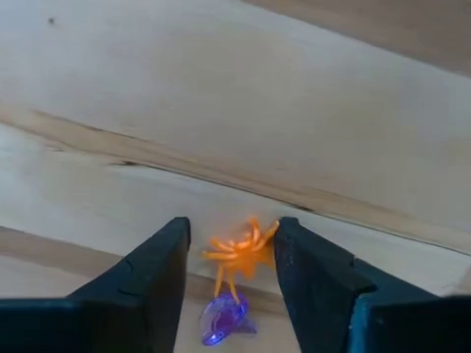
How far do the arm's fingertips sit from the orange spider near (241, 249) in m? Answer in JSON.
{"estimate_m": 0.007}
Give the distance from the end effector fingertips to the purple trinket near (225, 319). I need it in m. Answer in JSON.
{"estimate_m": 0.038}
